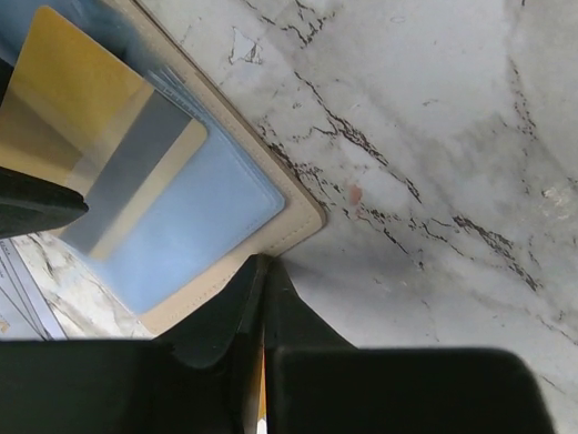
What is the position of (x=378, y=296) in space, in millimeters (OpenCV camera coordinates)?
(29, 26, 141)

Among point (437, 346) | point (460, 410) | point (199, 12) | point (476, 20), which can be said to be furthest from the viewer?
point (437, 346)

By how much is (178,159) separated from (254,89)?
0.035m

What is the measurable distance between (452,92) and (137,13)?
0.288ft

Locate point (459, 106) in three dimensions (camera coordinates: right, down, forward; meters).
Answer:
(0.040, -0.026, 0.103)

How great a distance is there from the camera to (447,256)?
0.408 ft

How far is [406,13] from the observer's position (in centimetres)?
9.7

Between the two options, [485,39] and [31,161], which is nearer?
[485,39]

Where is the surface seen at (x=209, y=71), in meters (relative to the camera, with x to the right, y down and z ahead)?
(-0.023, -0.041, 0.123)

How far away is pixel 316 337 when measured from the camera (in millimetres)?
82

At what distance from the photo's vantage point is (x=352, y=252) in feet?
0.447

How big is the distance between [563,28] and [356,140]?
5.0 centimetres

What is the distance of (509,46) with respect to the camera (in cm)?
9.3

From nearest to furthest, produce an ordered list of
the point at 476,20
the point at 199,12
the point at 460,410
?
the point at 460,410 → the point at 476,20 → the point at 199,12

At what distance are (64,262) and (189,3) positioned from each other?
0.459 ft

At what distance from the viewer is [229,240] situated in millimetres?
148

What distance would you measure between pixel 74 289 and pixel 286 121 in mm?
149

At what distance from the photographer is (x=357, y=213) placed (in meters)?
0.128

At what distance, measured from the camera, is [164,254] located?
163mm

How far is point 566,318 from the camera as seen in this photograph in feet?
0.395

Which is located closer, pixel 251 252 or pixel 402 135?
pixel 402 135

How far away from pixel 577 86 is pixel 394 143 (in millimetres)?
41

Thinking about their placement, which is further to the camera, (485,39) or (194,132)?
(194,132)
